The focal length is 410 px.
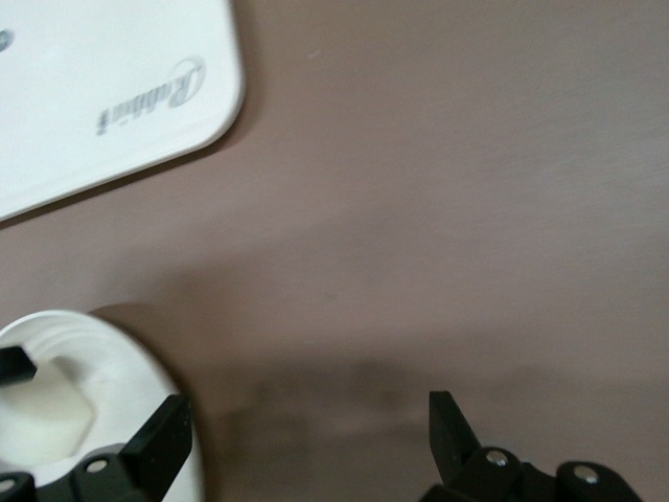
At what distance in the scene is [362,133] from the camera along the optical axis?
21.0 cm

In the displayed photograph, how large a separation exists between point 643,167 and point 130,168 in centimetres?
27.0

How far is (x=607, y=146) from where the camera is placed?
17.3 centimetres

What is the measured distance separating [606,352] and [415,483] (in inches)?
4.11

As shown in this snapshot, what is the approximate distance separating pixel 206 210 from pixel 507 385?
0.605 ft

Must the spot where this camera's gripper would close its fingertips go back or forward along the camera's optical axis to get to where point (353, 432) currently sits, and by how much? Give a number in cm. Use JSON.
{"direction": "forward", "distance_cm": 3.9}

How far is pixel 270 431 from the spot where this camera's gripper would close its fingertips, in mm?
69

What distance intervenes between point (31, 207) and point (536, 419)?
316mm

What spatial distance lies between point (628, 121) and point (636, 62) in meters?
0.03

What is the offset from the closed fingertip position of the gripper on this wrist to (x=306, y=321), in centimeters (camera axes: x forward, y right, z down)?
(5.1, -0.5, -2.3)

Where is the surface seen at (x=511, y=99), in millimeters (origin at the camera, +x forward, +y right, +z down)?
(187, 81, -71)

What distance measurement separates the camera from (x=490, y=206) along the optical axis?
188 mm

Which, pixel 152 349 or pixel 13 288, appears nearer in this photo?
pixel 152 349

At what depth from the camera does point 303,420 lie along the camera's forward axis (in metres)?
0.21

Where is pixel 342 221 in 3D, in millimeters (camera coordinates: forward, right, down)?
(211, 3, -16)

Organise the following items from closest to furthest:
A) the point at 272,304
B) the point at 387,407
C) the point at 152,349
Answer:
the point at 387,407 < the point at 272,304 < the point at 152,349

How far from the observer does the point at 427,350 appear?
19.4 cm

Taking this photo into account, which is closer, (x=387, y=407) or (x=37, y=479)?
(x=387, y=407)

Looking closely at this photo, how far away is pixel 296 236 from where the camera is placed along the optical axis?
8.61 inches

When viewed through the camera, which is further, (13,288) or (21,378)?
(13,288)

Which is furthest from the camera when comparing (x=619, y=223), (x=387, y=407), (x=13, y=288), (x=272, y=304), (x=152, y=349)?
(x=13, y=288)

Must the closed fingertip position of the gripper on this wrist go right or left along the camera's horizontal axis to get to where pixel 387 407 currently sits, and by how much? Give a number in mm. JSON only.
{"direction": "right", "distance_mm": 35}

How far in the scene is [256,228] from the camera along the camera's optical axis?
22.7 centimetres

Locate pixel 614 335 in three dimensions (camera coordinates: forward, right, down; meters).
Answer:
(0.169, 0.117, 0.035)

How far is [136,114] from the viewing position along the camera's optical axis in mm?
253

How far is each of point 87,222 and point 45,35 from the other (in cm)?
13.9

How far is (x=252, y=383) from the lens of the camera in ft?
0.73
